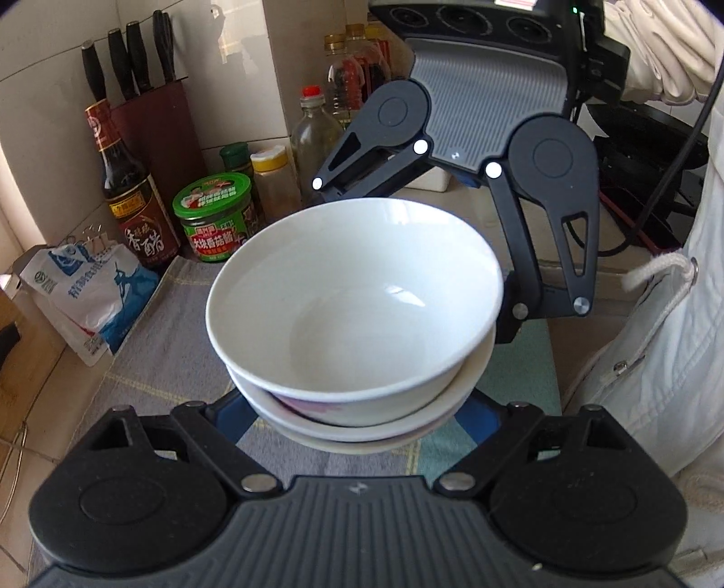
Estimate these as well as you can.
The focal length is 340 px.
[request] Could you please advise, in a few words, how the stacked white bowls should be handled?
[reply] Gently, keeping them level.
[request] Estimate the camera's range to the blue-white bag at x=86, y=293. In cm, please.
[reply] 27.6 centimeters.
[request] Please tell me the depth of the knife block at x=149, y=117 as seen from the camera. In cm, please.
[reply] 30.9 centimeters.
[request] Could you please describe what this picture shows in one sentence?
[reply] A gripper holds a stack of white bowls over a kitchen counter with a knife block, bottles, jars and a blue-white bag, while another gripper is visible nearby.
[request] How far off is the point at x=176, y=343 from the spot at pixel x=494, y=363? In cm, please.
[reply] 29.2 centimeters.
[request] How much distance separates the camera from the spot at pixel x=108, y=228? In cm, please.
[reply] 33.2 centimeters.
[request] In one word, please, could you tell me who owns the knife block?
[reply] Unknown
